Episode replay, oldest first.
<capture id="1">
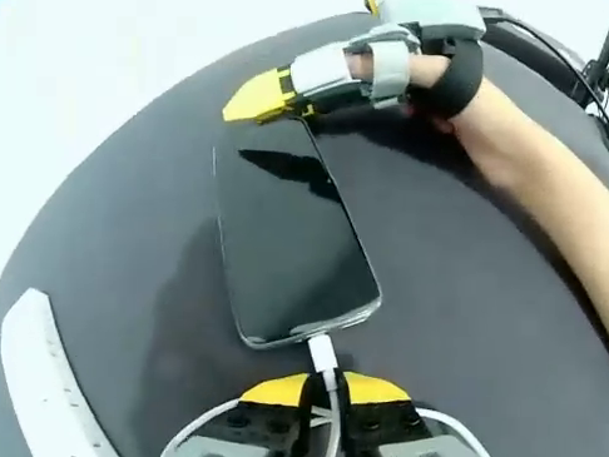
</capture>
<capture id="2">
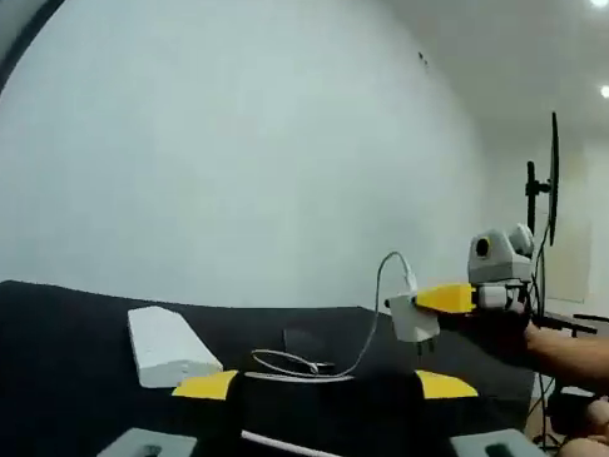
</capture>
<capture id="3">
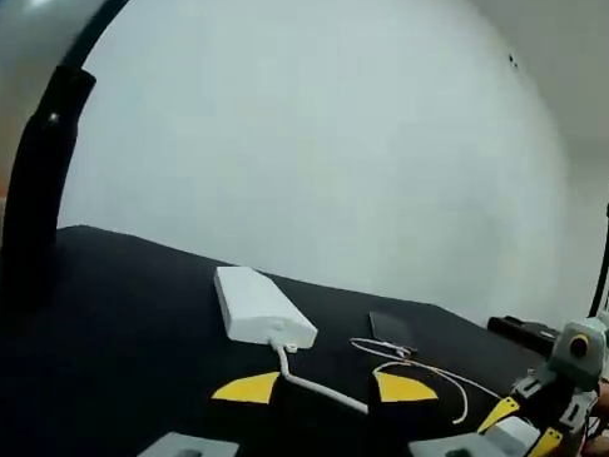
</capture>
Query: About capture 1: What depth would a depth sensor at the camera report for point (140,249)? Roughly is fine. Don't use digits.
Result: Seventeen centimetres.
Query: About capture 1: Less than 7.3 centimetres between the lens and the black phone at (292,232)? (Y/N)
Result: N.
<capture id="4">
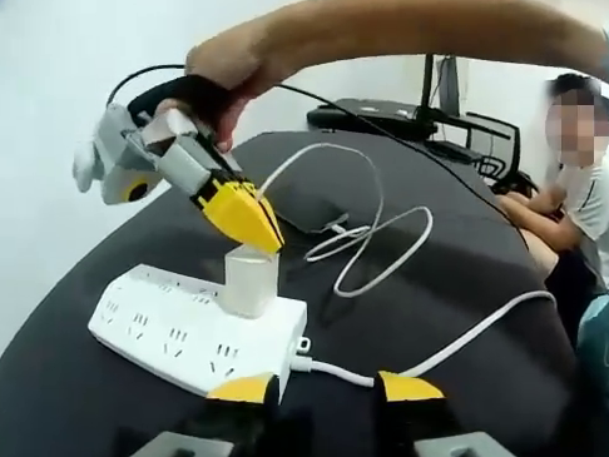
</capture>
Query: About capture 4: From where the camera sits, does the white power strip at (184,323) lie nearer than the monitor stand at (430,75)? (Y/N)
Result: Y.
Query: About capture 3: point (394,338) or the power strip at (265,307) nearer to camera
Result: The power strip at (265,307).
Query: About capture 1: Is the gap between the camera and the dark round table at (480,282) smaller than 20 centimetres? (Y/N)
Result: Y.
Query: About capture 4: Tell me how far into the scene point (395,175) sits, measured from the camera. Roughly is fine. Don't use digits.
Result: Fifty-two centimetres.
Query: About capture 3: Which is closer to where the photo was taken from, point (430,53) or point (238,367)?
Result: Point (238,367).
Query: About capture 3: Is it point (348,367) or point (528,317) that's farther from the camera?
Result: Point (528,317).
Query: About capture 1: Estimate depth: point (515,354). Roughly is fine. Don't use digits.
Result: Ten centimetres.
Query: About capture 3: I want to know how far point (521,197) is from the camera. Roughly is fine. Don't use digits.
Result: One hundred eight centimetres.
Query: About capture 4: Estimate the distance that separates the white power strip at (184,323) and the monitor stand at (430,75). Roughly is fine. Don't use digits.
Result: One hundred seventeen centimetres.
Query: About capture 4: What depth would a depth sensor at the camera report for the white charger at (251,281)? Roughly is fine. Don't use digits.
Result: Eighteen centimetres.
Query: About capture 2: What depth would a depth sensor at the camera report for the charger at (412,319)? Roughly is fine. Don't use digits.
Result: Twenty-one centimetres.
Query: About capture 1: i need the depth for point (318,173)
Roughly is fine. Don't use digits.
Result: Eighteen centimetres.
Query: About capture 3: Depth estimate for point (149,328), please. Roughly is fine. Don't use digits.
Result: Twenty-one centimetres.
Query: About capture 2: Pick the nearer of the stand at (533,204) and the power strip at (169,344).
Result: The power strip.
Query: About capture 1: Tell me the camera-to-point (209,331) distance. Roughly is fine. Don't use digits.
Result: Fourteen centimetres.
